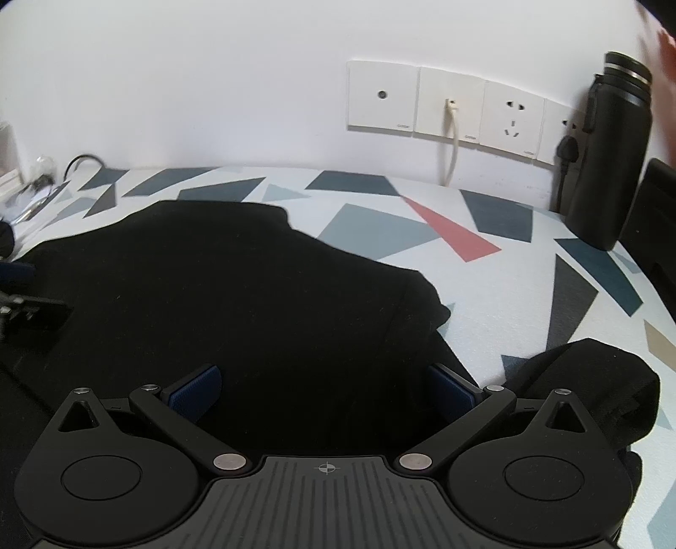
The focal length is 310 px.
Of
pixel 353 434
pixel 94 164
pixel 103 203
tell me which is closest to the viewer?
pixel 353 434

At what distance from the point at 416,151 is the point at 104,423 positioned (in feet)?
1.23

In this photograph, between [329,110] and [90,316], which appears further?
[329,110]

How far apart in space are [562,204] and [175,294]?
421 mm

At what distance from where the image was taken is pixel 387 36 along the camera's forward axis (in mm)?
253

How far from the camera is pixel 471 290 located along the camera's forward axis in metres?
0.19

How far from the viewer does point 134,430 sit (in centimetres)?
6.8

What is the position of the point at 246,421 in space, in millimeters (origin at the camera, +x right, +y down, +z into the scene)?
(-31, 52, 120)

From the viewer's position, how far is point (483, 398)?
79 millimetres

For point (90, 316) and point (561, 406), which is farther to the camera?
point (90, 316)

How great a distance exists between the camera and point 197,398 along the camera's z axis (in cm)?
9.8

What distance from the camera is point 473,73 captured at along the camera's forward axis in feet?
0.83

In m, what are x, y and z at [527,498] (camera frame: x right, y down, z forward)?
(0.033, 0.033, 0.035)

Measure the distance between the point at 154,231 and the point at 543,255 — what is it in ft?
1.10

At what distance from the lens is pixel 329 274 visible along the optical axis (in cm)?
19.0

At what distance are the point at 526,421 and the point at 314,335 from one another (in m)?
0.11

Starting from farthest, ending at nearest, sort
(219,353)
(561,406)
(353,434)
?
(219,353)
(353,434)
(561,406)

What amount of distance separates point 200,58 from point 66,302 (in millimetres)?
343

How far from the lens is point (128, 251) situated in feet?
0.71

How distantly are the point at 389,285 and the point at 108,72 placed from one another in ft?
1.77

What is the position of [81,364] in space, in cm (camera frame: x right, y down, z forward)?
(-13.5, 3.9, 13.5)

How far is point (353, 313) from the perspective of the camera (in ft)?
0.54
